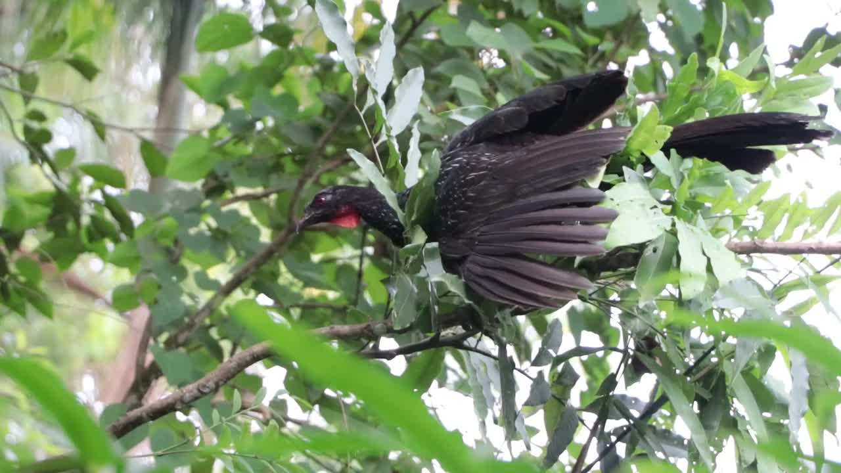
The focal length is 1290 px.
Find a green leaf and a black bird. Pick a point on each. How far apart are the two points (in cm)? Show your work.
Green leaf: pixel (681, 406), depth ~ 152.6 cm
Black bird: pixel (543, 184), depth ~ 172.3 cm
Offset in the image plane ~ 30.6 cm
Depth offset = 172.3 - 152.6 = 19.7 cm
Distance = sqrt(offset in the image plane**2 + depth offset**2) = sqrt(30.6**2 + 19.7**2) = 36.4 cm
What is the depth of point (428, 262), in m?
1.605
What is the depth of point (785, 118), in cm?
167.7
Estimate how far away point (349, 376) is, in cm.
81.1
